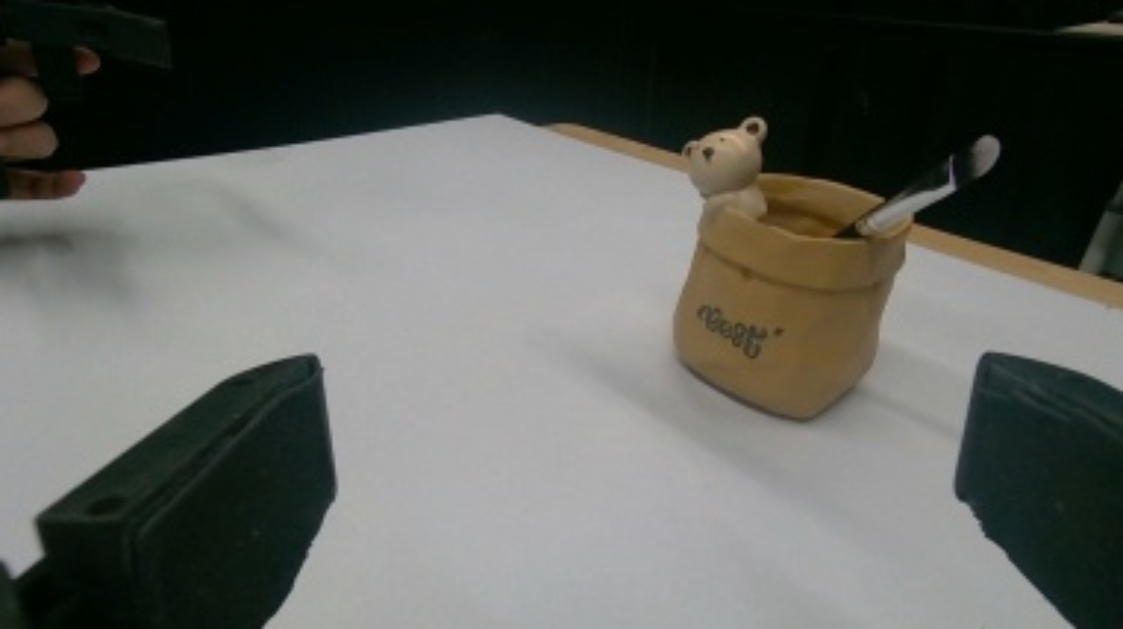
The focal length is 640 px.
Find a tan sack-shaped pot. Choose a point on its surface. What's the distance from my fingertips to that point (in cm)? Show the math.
Where the fingertips would meet: at (634, 369), depth ≈ 11.2 cm
Tan sack-shaped pot: at (786, 292), depth ≈ 23.0 cm
Forward = object depth - fingertip depth = 23.0 - 11.2 = 11.8 cm
Right of the fingertips ≈ 6.4 cm
Down from the fingertips ≈ -2.1 cm
Total distance = √(forward² + right² + down²) = √(11.8² + 6.4² + (-2.1)²) = 13.6 cm
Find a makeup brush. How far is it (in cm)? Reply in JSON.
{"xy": [971, 163], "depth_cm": 17.2}
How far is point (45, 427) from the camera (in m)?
0.241
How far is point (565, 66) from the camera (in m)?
1.548
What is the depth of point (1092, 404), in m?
0.070
